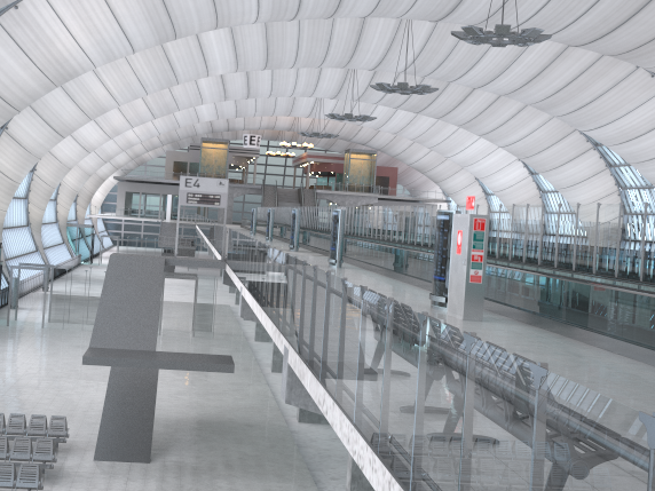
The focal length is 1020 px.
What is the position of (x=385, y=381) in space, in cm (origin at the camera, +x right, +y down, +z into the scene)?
(38, 91, 685)

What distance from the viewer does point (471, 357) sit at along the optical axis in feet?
16.2

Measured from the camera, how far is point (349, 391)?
817cm

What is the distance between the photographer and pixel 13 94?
45206mm

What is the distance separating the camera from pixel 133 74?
6227cm

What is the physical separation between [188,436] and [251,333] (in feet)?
87.9

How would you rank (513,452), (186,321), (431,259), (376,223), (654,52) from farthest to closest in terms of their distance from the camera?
(186,321)
(654,52)
(376,223)
(431,259)
(513,452)

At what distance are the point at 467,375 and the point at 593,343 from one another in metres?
10.5

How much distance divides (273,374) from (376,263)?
1200 centimetres

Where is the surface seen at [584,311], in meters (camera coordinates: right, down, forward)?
(3.87, 0.99, 15.64)

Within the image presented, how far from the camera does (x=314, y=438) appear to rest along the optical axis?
101 ft

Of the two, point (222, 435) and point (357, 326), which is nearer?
point (357, 326)

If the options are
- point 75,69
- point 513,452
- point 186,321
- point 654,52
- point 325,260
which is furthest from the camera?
point 186,321

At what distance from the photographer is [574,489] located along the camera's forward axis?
363cm

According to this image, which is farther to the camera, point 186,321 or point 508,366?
point 186,321

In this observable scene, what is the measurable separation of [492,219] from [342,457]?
823 centimetres

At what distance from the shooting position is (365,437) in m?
7.39

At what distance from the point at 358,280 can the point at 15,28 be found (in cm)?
2301

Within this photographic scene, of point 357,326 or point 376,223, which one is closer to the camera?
point 357,326

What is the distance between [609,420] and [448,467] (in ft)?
6.39

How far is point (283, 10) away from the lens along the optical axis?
4783cm

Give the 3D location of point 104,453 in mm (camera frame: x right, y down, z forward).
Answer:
(-5728, 5353, 26049)

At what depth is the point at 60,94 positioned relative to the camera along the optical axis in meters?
60.9
